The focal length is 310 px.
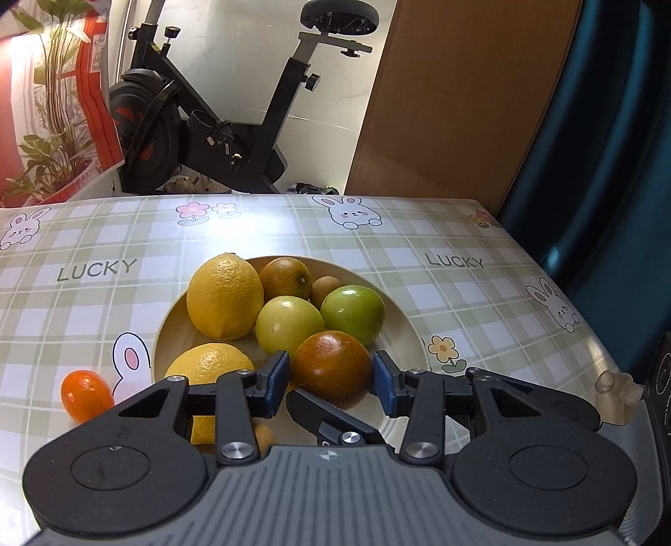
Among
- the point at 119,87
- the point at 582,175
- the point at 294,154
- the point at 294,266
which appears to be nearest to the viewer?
the point at 294,266

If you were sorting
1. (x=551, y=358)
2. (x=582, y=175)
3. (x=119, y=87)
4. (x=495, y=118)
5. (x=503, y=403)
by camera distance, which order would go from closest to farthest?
(x=503, y=403) → (x=551, y=358) → (x=582, y=175) → (x=495, y=118) → (x=119, y=87)

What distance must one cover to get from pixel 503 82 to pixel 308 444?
58.0cm

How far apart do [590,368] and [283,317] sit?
0.37m

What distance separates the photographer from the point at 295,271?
0.23 metres

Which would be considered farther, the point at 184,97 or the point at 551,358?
the point at 184,97

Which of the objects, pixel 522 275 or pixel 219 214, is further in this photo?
pixel 522 275

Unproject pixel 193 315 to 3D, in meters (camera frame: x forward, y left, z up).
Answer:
(0.195, 0.091, -0.021)

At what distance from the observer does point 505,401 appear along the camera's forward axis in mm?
81

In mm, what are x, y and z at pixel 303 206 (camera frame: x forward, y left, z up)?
(386, 33, 98)

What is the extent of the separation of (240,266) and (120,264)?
14.9 centimetres

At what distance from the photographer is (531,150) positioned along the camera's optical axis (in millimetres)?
449

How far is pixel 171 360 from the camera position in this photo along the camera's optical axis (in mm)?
187

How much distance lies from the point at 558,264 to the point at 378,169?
38.4 cm

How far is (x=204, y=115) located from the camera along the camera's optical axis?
0.70m

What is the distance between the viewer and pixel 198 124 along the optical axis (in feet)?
2.21

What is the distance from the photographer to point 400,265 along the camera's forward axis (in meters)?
0.34

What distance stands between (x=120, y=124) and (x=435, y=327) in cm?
121.2

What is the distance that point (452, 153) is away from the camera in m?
0.51

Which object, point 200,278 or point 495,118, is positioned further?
point 495,118

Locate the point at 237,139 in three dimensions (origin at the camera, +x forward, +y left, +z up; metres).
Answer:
(0.890, 0.293, 0.459)

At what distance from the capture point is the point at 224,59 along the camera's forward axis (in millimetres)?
928

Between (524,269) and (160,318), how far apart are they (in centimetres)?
45.7
